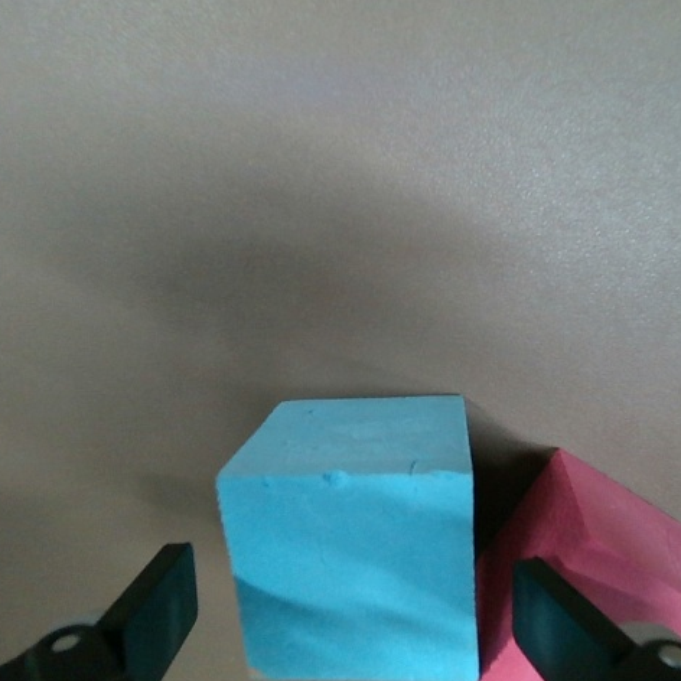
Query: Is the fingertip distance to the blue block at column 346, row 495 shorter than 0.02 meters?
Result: No
